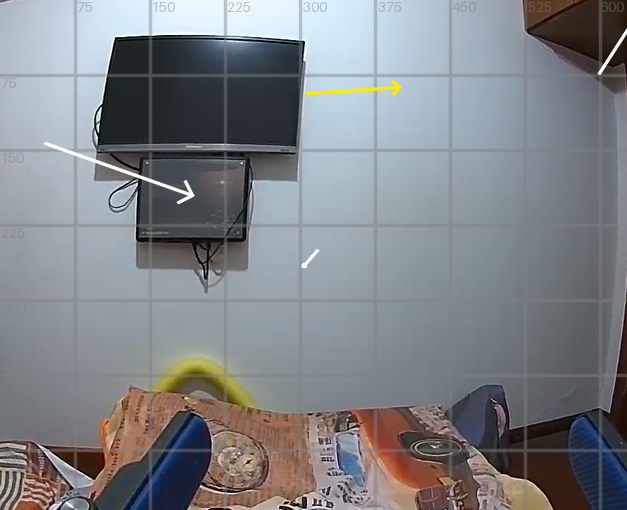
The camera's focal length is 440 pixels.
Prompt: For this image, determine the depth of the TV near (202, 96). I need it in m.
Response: The TV near (202, 96) sits about 1.46 m away.

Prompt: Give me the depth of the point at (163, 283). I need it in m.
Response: Depth: 1.53 m.

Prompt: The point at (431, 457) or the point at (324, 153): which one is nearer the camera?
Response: Looks like the point at (431, 457).

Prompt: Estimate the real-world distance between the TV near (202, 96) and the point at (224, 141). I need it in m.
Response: roughly 0.19 m

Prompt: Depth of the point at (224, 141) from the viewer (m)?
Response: The depth is 1.48 m.

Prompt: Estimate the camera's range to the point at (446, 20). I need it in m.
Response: Approximately 1.70 m.

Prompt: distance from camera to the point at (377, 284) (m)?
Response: The camera is 1.68 m from the point at (377, 284).

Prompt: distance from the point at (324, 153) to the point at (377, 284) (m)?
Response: roughly 0.54 m

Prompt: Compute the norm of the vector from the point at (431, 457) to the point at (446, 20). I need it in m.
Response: I'd say 1.75 m.

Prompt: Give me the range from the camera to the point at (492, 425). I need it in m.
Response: 1.49 m.

